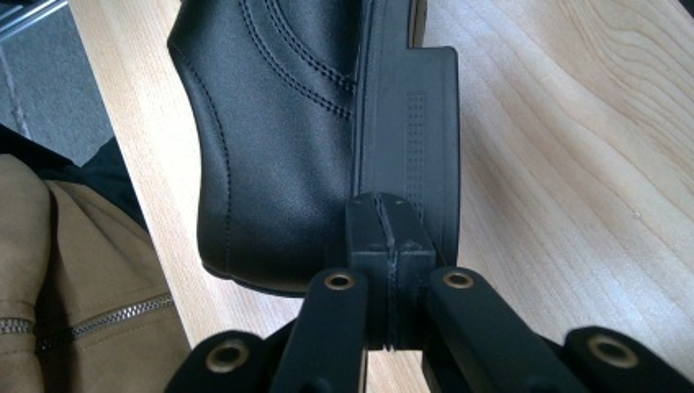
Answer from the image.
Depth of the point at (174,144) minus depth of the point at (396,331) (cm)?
The gap is 13.6 centimeters.
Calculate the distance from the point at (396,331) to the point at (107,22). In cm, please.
Estimated: 27.9 centimeters.
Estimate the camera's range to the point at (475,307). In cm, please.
The point at (475,307) sits about 6.3 centimeters away.
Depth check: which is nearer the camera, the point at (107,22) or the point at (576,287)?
Closer: the point at (576,287)
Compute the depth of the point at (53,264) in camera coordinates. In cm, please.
Looks like 20.8 centimeters.
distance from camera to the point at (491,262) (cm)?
The camera is 17.4 centimeters from the point at (491,262).
